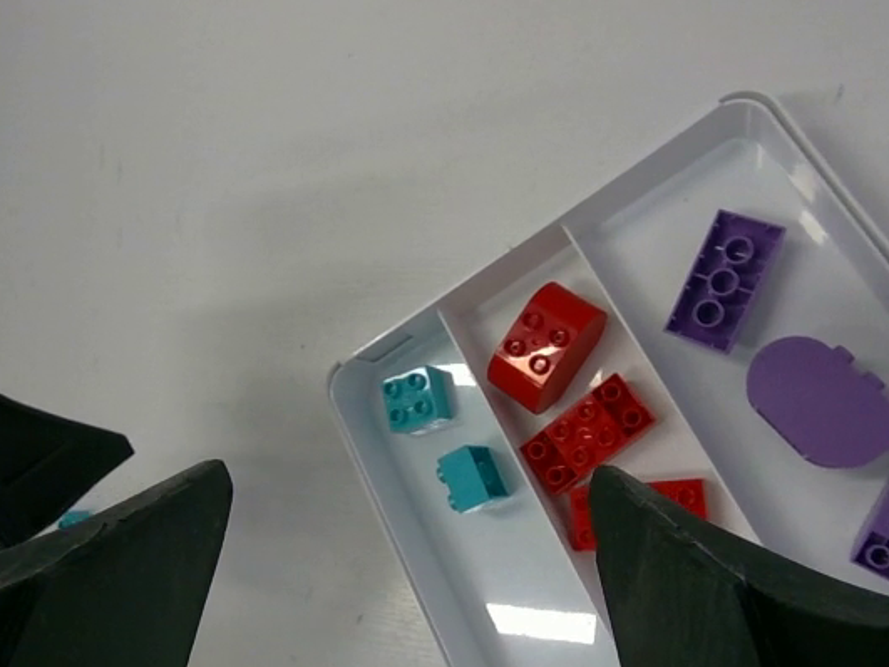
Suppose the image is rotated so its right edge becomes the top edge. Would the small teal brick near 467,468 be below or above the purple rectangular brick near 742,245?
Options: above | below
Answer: below
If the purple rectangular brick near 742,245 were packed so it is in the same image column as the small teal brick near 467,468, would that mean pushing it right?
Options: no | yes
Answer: no
